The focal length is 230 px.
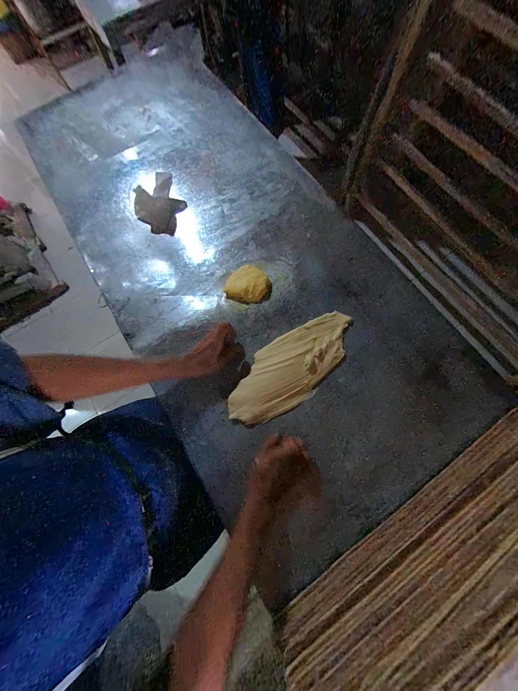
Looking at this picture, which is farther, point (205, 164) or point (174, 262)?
point (205, 164)

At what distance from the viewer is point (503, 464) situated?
0.378 meters

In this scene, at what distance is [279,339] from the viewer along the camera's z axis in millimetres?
500

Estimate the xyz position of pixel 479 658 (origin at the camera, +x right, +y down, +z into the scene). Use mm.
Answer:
(208, 296, 216)

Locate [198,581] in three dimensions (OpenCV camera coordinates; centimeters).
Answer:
(-8.9, 34.6, 33.5)

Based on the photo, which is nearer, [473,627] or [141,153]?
[473,627]

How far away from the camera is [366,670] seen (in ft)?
0.850

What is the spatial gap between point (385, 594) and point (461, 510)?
0.168m

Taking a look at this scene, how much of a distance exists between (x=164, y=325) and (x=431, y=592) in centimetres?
61.3

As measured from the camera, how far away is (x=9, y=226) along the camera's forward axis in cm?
158.7

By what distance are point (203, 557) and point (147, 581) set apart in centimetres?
8.2

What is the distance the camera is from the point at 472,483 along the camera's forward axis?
0.380 m

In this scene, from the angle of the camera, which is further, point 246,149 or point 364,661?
point 246,149

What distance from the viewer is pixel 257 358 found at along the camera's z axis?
488mm

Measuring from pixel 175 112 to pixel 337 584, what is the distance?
126.6 cm

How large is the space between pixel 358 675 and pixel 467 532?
0.221 m

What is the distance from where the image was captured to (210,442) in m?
0.458

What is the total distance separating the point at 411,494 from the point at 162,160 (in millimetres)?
1053

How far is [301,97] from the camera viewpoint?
0.892m

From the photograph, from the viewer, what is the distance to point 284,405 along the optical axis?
46.8 cm

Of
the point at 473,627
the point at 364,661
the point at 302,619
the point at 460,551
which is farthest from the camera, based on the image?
the point at 302,619

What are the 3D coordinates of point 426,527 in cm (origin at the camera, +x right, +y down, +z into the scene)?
(26.7, 29.1, 36.4)

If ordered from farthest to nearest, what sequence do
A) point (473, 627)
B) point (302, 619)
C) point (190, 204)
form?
point (190, 204) > point (302, 619) > point (473, 627)
